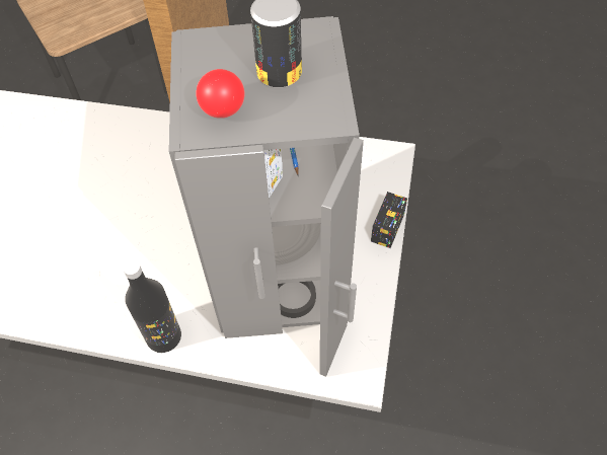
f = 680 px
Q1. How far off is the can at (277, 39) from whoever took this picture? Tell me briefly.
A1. Roughly 89 centimeters from the viewpoint.

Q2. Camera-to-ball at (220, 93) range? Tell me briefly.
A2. Its depth is about 89 centimeters.

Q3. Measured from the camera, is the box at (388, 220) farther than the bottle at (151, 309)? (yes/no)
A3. Yes.

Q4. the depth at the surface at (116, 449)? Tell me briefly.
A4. About 218 centimeters.

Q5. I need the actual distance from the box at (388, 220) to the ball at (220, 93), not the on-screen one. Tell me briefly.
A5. I'd say 69 centimeters.

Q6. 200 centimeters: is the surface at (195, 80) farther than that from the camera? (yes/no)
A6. No.

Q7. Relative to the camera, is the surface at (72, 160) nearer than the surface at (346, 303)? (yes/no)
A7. No.

